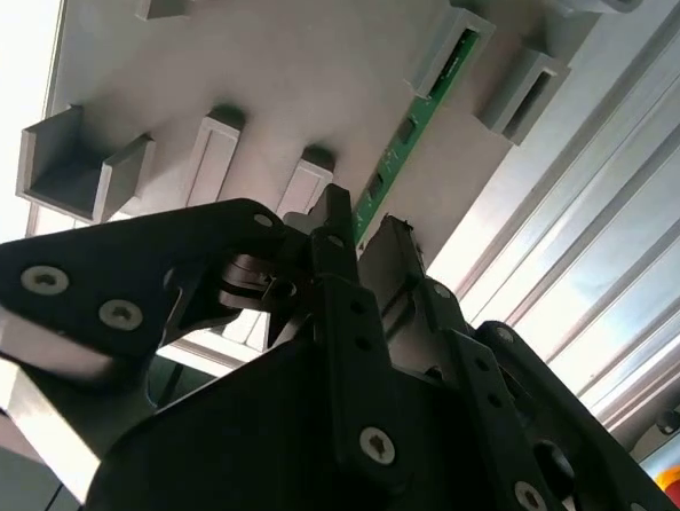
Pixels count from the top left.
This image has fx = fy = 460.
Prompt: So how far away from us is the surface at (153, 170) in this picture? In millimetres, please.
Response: Estimated at 227 millimetres.

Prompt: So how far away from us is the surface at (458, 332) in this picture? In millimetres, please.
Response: Estimated at 103 millimetres.

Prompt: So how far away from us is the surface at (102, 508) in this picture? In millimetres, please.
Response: Estimated at 51 millimetres.

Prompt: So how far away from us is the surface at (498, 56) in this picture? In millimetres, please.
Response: Estimated at 197 millimetres.

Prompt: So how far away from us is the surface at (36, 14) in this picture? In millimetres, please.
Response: Estimated at 196 millimetres.

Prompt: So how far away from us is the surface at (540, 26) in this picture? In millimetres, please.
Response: Estimated at 191 millimetres.

